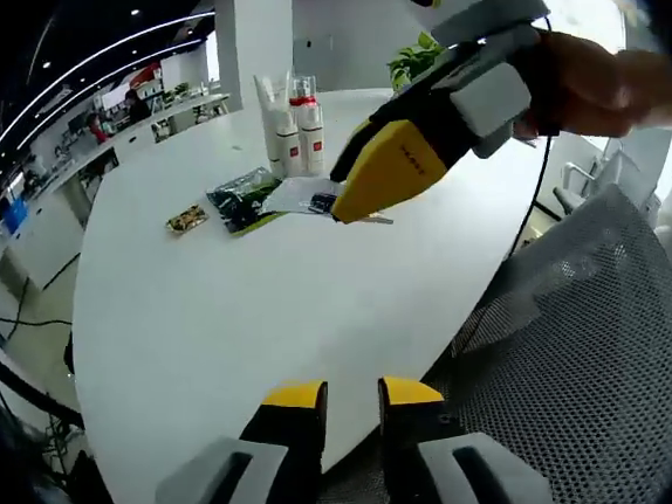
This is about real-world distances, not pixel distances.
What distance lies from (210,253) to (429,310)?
0.251 m

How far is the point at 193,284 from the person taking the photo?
0.238m

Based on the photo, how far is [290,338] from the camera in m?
0.197

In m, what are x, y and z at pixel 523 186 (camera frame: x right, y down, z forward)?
(0.410, -0.154, 0.417)

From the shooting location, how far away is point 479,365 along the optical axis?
0.165 metres

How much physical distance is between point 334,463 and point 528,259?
0.293 meters

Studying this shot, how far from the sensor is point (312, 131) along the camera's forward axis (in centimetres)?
34.5

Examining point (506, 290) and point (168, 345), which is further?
point (506, 290)

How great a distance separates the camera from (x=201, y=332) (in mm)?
197

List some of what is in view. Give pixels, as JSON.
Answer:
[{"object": "grey mesh chair", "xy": [601, 358]}]

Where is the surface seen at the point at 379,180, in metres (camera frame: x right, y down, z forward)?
(0.016, -0.026, 0.086)

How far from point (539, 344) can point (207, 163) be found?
628 mm

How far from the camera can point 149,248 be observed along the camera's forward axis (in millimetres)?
285

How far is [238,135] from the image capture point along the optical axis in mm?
621

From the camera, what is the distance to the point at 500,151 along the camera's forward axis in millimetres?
576

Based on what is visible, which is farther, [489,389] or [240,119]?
[240,119]

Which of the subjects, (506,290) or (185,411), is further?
(506,290)

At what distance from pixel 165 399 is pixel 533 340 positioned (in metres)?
0.307
